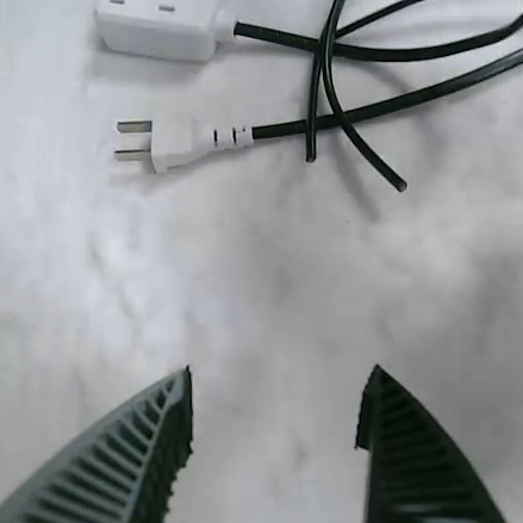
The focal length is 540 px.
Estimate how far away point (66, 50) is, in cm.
24.2
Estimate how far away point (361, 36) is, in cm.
21.1
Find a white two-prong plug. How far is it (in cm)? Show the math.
Position in the image: (173, 142)
Opposite edges: (184, 119), (184, 163)
Apparent span = 163 - 119 = 44 px
True span ≈ 1.7 cm
Distance from the camera = focal length · true span / apparent span = 540 · 1.7 / 44 = 20.9 cm
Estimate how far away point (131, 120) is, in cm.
22.2
